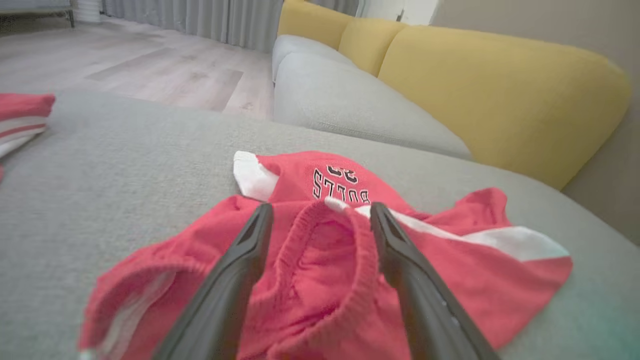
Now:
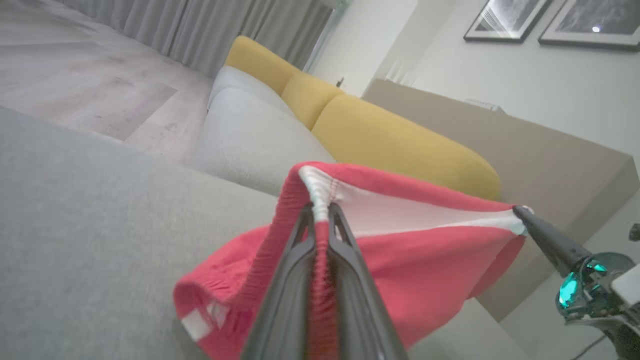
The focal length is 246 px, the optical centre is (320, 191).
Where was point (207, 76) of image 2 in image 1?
[264, 53]
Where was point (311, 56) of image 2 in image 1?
[360, 1]
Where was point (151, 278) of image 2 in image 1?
hidden
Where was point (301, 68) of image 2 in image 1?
[353, 14]
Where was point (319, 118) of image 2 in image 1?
[384, 61]
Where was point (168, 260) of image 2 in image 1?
hidden
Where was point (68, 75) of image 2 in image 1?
[158, 80]
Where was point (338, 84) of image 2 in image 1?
[398, 18]
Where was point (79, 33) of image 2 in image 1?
[154, 43]
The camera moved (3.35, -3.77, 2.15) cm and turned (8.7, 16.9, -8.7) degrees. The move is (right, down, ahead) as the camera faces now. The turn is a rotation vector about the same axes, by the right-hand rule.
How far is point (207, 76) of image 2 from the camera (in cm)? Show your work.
In image 1: (264, 53)
Lens distortion: small
With the camera's turn undone = (264, 53) rotated by (-8.7, -16.9, 8.7) degrees = (208, 75)
Shift in x = 208 − 207 = 1 px, too small to triangulate
Depth by eye ≈ 306.6 cm
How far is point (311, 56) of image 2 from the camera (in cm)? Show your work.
In image 1: (360, 1)
Lens distortion: small
With the camera's turn undone = (360, 1) rotated by (-8.7, -16.9, 8.7) degrees = (309, 59)
Shift in y = 59 − 56 = 3 px, too small to triangulate
Depth by eye ≈ 339.6 cm
